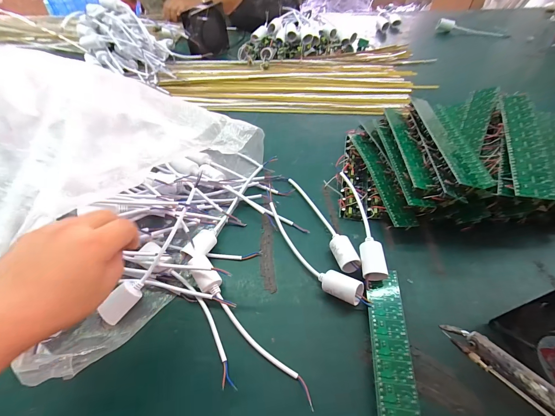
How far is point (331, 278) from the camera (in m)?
0.341
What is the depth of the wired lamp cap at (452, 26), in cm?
81.9
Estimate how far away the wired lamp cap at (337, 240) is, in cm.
39.3
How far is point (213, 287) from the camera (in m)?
0.293
